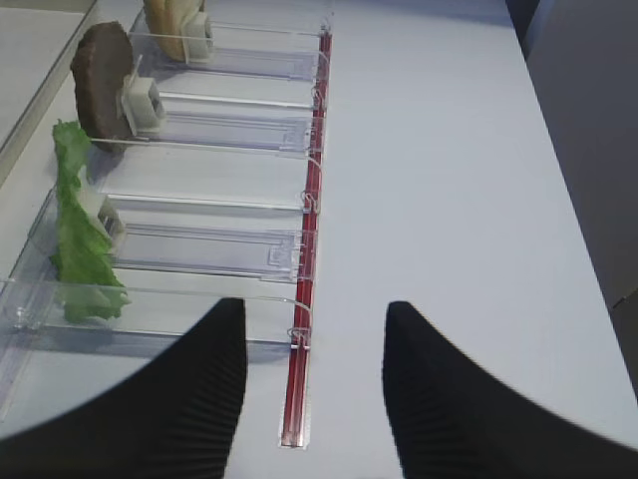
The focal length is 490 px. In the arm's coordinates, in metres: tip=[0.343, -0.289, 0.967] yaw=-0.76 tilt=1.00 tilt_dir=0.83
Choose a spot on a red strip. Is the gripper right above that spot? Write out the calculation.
Red strip: pixel (304, 300)
Going straight down, the gripper lands at: (327, 458)
Offset right in the image ≈ -0.014 m
Offset up in the image ≈ 0.093 m
Image right, in the arm's axes = (cos(yaw), sin(yaw)) = (cos(-0.76), sin(-0.76)) = (0.725, -0.689)
Image up, in the arm's axes = (-sin(yaw), cos(yaw)) = (0.689, 0.725)
Move = offset right * image right + offset up * image up = -0.014 * (0.725, -0.689) + 0.093 * (0.689, 0.725) = (0.054, 0.077) m
Goal = tip + move = (0.343, -0.289) + (0.054, 0.077) = (0.397, -0.212) m
Length of the move = sqrt(0.054^2 + 0.077^2) = 0.094 m
Lined up (within 0.02 m)? 0.094 >= 0.02, so no
